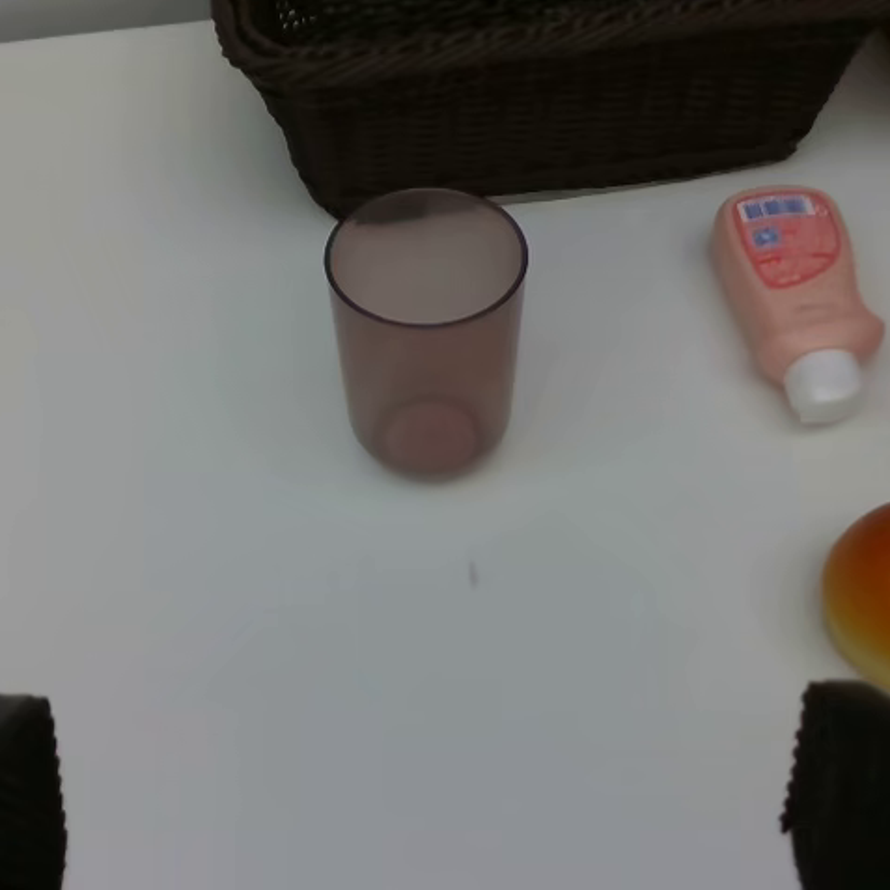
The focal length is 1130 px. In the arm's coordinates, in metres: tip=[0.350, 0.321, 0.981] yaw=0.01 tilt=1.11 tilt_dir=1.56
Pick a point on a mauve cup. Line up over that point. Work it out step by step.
Mauve cup: at (428, 331)
Where the gripper would land: below the image
Error right in the image ≈ 0.014 m
Error up in the image ≈ 0.202 m
Image right, in the arm's axes = (cos(yaw), sin(yaw)) = (cos(0.01), sin(0.01)) = (1.000, 0.010)
Image up, in the arm's axes = (-sin(yaw), cos(yaw)) = (-0.010, 1.000)
Move = error right × image right + error up × image up = 0.014 × (1.000, 0.010) + 0.202 × (-0.010, 1.000) = (0.012, 0.202) m
Target = tip + move = (0.350, 0.321) + (0.012, 0.202) = (0.362, 0.523) m
Length of the move = √(0.012² + 0.202²) = 0.202 m
Lined up before the move (within 0.02 m)? 0.202 ≥ 0.02, so no
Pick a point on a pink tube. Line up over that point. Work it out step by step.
Pink tube: at (790, 297)
Where the gripper would land: below the image
Error right in the image ≈ 0.160 m
Error up in the image ≈ 0.272 m
Image right, in the arm's axes = (cos(yaw), sin(yaw)) = (cos(0.01), sin(0.01)) = (1.000, 0.010)
Image up, in the arm's axes = (-sin(yaw), cos(yaw)) = (-0.010, 1.000)
Move = error right × image right + error up × image up = 0.160 × (1.000, 0.010) + 0.272 × (-0.010, 1.000) = (0.157, 0.274) m
Target = tip + move = (0.350, 0.321) + (0.157, 0.274) = (0.507, 0.595) m
Length of the move = √(0.157² + 0.274²) = 0.316 m
Lined up before the move (within 0.02 m)? 0.316 ≥ 0.02, so no
